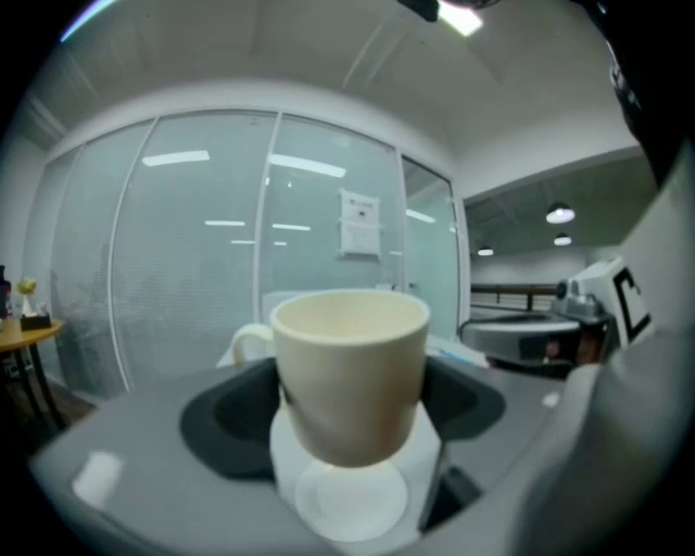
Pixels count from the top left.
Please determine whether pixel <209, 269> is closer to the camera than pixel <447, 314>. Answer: yes
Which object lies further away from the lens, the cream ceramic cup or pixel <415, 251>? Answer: pixel <415, 251>
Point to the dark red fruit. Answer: not in this picture
